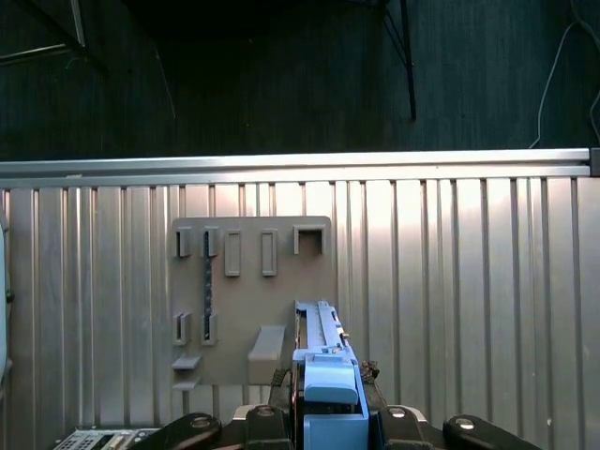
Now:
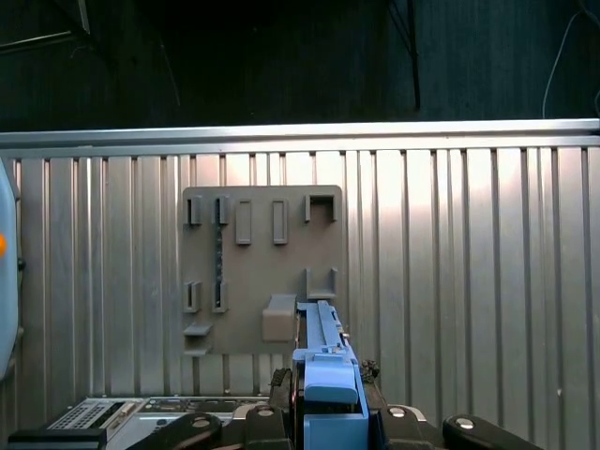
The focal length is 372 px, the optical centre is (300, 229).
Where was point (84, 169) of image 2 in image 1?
[74, 199]
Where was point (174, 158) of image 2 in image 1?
[164, 188]
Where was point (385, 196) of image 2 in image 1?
[375, 226]
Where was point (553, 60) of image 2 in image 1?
[548, 71]
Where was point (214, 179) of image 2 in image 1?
[203, 210]
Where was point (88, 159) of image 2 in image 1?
[77, 189]
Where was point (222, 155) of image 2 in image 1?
[212, 185]
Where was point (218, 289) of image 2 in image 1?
[207, 321]
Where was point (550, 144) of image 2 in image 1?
[540, 175]
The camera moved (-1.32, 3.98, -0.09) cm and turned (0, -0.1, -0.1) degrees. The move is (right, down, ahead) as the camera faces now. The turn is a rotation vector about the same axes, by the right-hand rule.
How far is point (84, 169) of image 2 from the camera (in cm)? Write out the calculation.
Match in image 1: (74, 199)
Lens distortion: small
With the camera's turn undone = (74, 199) rotated by (0, 0.1, 0.1) degrees = (75, 199)
Disparity in y = 199 - 169 = 30 px
Pixels from centre = 199 - 229 = -30 px
Depth = (focal length × move down - pixels from centre × move ahead) / disparity = (372 × 3.98 - (-30) × (-0.09)) / 30 = (1480.56 - 2.7) / 30 = 1477.86 / 30 = 49.3 cm
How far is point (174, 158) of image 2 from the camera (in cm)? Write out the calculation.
Match in image 1: (164, 188)
Lens distortion: small
With the camera's turn undone = (164, 188) rotated by (0, 0.1, 0.1) degrees = (165, 188)
Disparity in y = 188 - 158 = 30 px
Pixels from centre = 188 - 229 = -41 px
Depth = (focal length × move down - pixels from centre × move ahead) / disparity = (372 × 3.98 - (-41) × (-0.09)) / 30 = (1480.56 - 3.69) / 30 = 1476.87 / 30 = 49.2 cm
